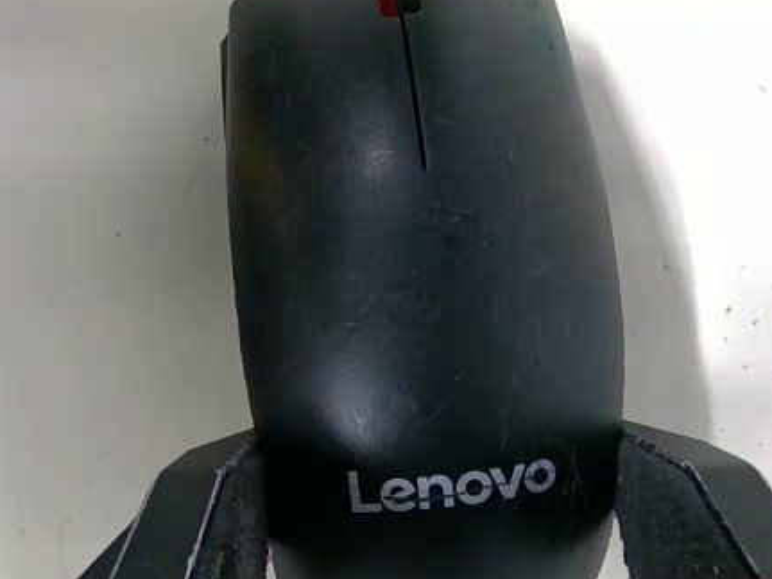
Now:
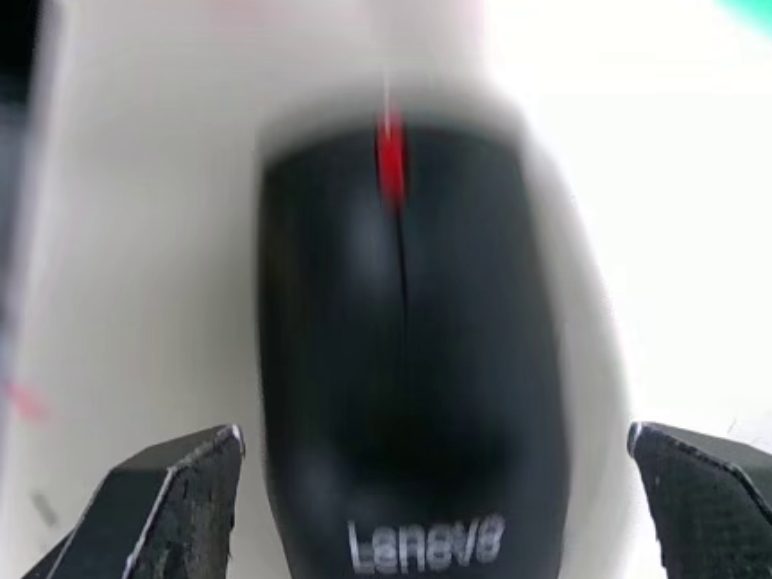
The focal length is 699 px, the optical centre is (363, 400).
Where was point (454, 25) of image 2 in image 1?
out of view
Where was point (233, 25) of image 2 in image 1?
out of view
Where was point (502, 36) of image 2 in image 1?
out of view
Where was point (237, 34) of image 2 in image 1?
out of view
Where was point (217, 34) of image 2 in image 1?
out of view
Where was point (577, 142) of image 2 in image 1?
out of view
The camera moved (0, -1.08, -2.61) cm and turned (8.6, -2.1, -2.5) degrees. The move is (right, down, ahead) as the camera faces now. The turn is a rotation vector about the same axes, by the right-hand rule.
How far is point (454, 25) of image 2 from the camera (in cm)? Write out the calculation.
Same point in image 1: out of view, so can't triangulate
Estimated depth: about 17.7 cm
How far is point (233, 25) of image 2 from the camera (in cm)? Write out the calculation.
Same point in image 1: out of view, so can't triangulate
Estimated depth: about 18.1 cm
